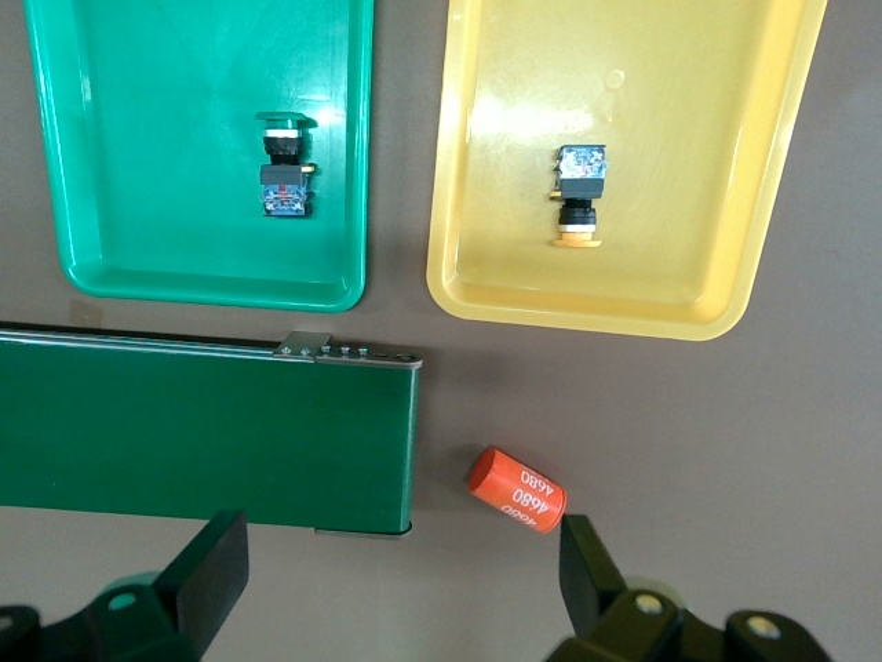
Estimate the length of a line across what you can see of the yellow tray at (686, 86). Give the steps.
Physical size: about 26.4 cm
Edges: (438, 142), (780, 172)
Size in pixels = sqrt((780 - 438)^2 + (172 - 142)^2) = 343 px
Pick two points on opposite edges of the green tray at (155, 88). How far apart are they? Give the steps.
Physical size: about 25.0 cm
Edges: (47, 156), (367, 156)
Size in pixels = 367 - 47 = 320 px
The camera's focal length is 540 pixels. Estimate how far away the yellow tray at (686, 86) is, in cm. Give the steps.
Depth = focal length * physical size / size in pixels = 540 * 26.4 / 343 = 41.6 cm
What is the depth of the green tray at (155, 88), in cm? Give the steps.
Depth = focal length * physical size / size in pixels = 540 * 25.0 / 320 = 42.2 cm
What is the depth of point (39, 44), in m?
0.391
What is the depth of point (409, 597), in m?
0.556
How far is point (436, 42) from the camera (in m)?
0.407
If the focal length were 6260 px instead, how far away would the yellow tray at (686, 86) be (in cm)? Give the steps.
Depth = focal length * physical size / size in pixels = 6260 * 26.4 / 343 = 481.8 cm
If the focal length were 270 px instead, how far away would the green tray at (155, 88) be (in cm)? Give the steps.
Depth = focal length * physical size / size in pixels = 270 * 25.0 / 320 = 21.1 cm
